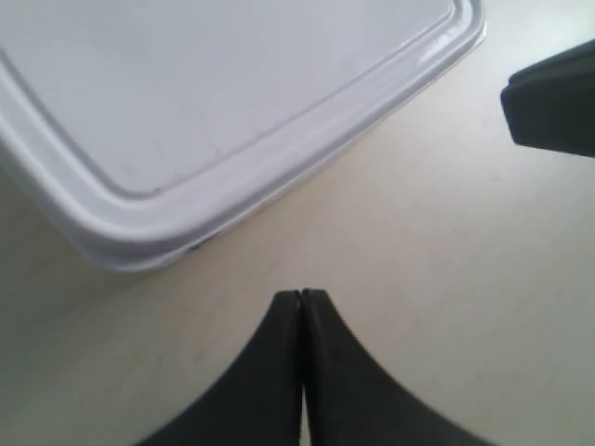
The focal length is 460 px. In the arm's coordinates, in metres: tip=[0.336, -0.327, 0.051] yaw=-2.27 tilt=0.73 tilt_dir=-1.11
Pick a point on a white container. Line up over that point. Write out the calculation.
White container: pixel (155, 118)
Where the gripper would land: (242, 330)
Error right in the picture ≈ -0.041 m
Error up in the picture ≈ 0.058 m
Picture right, in the arm's axes = (cos(yaw), sin(yaw)) = (cos(-2.27), sin(-2.27)) = (-0.644, -0.765)
Picture up, in the arm's axes = (-sin(yaw), cos(yaw)) = (0.765, -0.644)
Move = error right · picture right + error up · picture up = -0.041 · (-0.644, -0.765) + 0.058 · (0.765, -0.644) = (0.071, -0.006) m
Target = tip + move = (0.336, -0.327) + (0.071, -0.006) = (0.407, -0.333) m
Distance to move = √(0.071² + (-0.006)²) = 0.071 m
Lined up before the move (within 0.02 m)? 0.071 ≥ 0.02, so no
